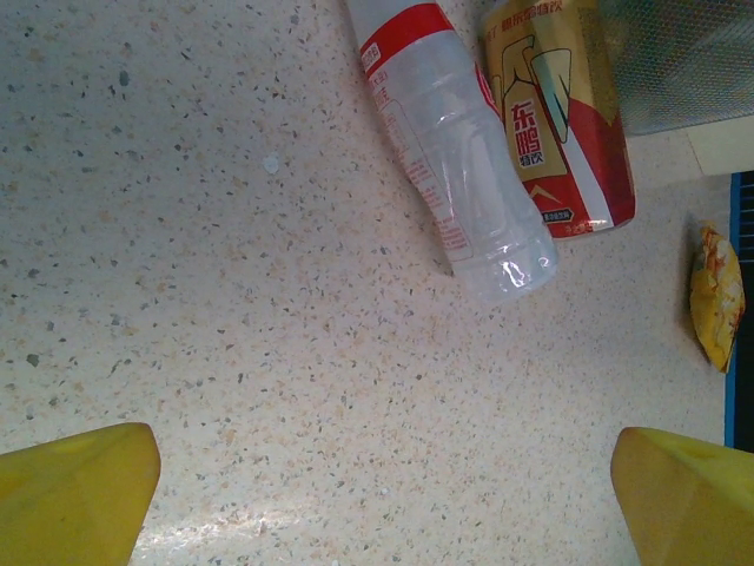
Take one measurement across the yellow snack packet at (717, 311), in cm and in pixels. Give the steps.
Physical size ≈ 16.0 cm
Edge pixels: (717, 231), (717, 368)
Apparent size = 368 - 231 = 137 px
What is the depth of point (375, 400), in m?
0.238
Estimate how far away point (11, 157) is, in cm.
14.8
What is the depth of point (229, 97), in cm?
19.3
